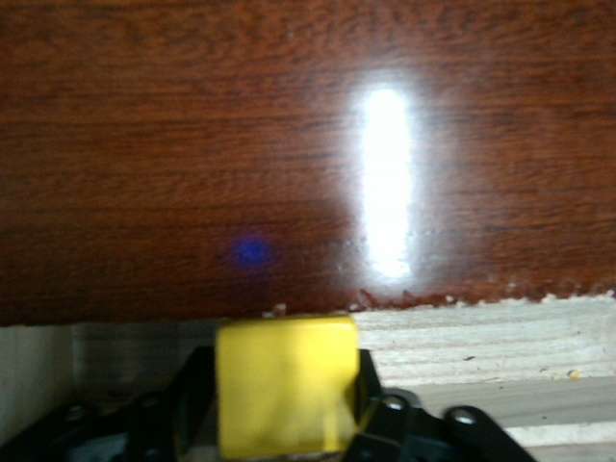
> From the camera's point of view, is the block at (286, 386) more than 10 in away? Format: JSON
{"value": false}
> I need to know which is nearer the camera, the point at (426, 384) or the point at (525, 113). Format: JSON
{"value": "point at (525, 113)"}
> Farther one, the point at (112, 418) or the point at (214, 420)? Format: JSON
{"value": "point at (214, 420)"}
> Is the camera more than 2 in away from the point at (295, 111)? Format: JSON
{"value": true}
> How far from the camera would you say the point at (70, 136) is in inches? Format: JSON
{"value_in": 3.5}
> Estimate depth: the point at (553, 154). Report lengths in inches. Format: JSON
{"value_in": 3.9}
> Can you estimate how far the point at (214, 420) is from the block at (286, 386) in inches? Format: JSON
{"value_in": 2.2}
> Measure the point at (525, 113) to the point at (112, 418), straight line. Report lengths in inches. Format: JSON
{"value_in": 5.9}
